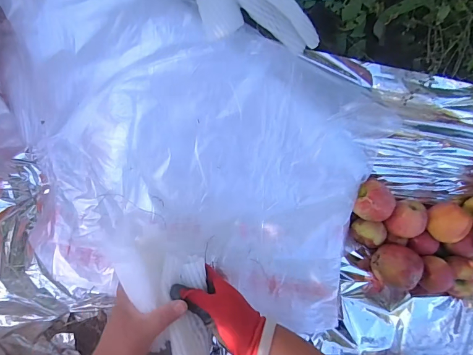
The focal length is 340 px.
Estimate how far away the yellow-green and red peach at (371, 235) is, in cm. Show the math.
Opposite edges: (350, 233), (387, 233)
Actual size ≈ 6.8 cm
Size in the image = 387 − 350 = 37 px
Depth = focal length × actual size ÷ size in the image = 340 × 6.8 ÷ 37 = 62.5 cm
